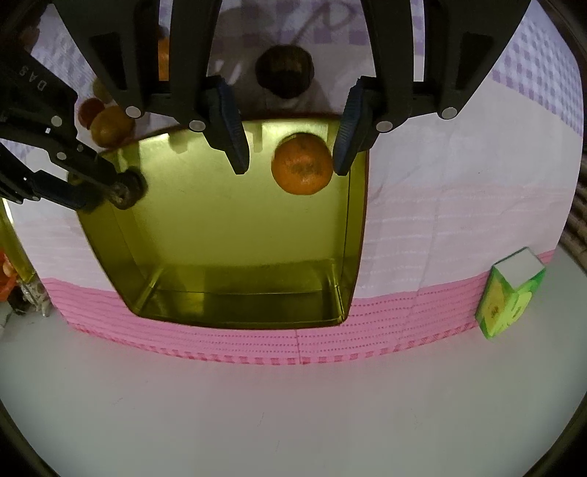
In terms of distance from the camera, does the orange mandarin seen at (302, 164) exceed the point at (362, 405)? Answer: no
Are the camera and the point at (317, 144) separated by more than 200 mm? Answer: no
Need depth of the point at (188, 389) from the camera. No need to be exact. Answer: 277 mm
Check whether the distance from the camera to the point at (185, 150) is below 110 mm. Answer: no
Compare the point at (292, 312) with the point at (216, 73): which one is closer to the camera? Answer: the point at (216, 73)
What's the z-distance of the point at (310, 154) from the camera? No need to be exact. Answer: 132 mm
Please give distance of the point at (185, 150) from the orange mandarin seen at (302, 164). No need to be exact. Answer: 98 mm
